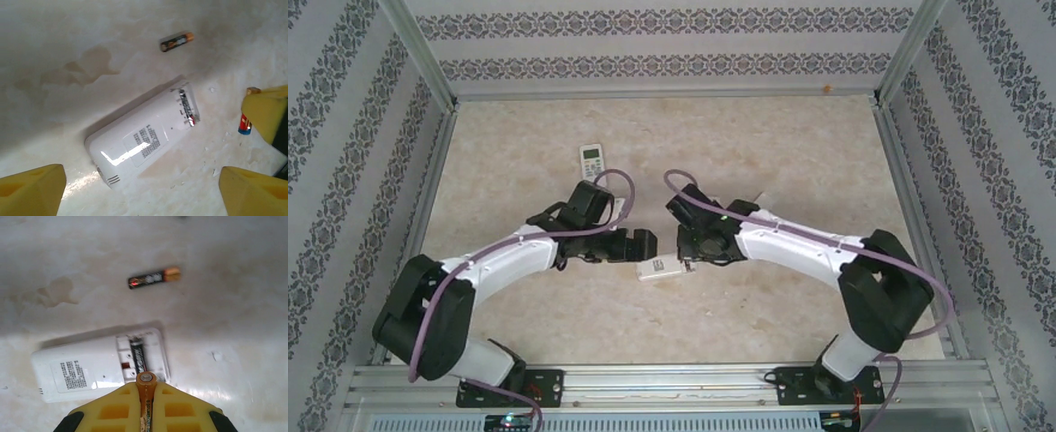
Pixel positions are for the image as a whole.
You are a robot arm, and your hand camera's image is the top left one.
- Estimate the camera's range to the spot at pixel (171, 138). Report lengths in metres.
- Around 0.176 m
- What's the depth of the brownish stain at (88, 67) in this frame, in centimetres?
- Around 14.5 cm
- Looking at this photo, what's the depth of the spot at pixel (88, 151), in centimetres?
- Around 13.8 cm
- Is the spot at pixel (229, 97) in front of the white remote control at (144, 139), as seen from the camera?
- No
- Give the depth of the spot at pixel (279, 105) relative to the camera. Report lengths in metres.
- Around 0.114 m
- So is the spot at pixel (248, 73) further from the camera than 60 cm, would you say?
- No
